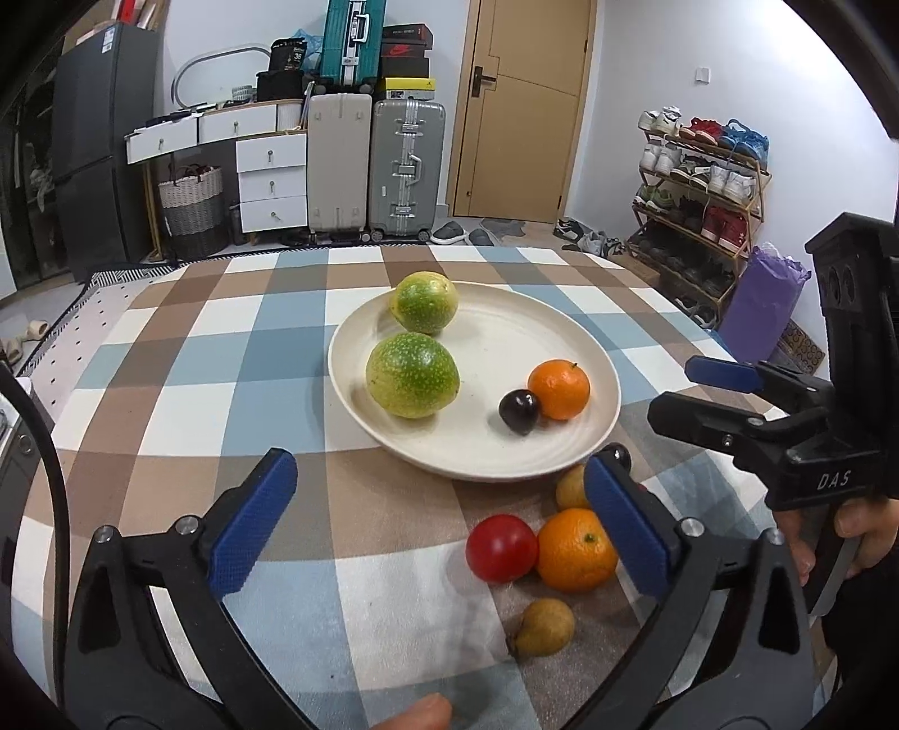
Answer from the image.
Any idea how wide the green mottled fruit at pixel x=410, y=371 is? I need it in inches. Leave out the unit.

2.2

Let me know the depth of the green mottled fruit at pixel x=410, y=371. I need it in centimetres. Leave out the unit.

20.7

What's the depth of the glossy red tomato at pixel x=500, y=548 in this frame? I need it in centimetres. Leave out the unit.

13.8

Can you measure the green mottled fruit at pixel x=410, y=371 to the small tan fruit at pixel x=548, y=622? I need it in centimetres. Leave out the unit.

15.7

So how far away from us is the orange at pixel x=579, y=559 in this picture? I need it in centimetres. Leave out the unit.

13.0

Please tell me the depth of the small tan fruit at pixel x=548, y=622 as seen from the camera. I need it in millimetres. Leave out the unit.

110

